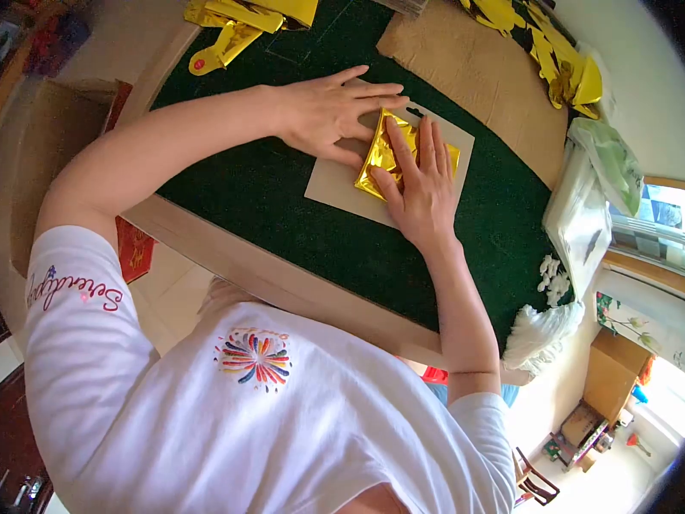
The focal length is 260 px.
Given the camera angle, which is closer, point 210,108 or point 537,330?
point 210,108

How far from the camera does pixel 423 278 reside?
34.2 cm

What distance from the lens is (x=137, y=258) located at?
1.506ft

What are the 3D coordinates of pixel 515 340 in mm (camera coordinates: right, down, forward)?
(309, 148, 376)

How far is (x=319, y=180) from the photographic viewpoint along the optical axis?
28.4 centimetres

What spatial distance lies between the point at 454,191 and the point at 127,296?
1.176ft

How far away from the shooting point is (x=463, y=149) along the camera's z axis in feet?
1.016

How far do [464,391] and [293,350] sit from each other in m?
0.248

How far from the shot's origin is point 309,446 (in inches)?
5.89

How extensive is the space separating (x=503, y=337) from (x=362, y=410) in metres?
0.346

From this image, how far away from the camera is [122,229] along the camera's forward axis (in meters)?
0.394

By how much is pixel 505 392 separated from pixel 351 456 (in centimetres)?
90.8

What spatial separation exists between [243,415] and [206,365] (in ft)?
0.149

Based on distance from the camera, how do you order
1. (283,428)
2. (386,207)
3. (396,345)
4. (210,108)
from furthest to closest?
1. (396,345)
2. (386,207)
3. (210,108)
4. (283,428)

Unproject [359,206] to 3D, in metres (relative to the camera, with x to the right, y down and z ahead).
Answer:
(0.020, -0.057, 0.295)

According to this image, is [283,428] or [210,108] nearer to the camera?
[283,428]

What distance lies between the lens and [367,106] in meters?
0.260

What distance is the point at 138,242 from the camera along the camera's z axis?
45.1 cm

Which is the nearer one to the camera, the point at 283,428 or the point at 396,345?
the point at 283,428

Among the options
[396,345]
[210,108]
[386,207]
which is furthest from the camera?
[396,345]

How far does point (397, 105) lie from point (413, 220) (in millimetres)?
143

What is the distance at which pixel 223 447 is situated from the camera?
10.9 centimetres

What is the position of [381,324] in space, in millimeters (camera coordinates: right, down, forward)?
(51, 86, 328)
